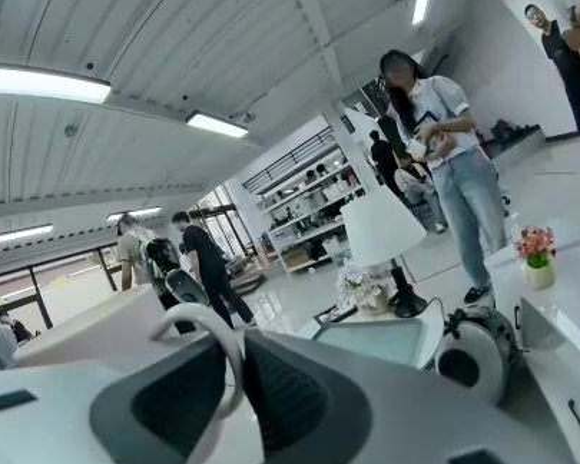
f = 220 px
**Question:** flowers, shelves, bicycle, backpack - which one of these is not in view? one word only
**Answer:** bicycle

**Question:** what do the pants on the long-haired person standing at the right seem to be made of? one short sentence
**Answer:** They look like they're made of light blue denim.

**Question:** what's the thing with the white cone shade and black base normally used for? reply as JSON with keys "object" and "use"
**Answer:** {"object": "table lamp", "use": "lighting up a room or tabletop"}

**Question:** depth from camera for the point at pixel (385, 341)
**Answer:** ~0.57 m

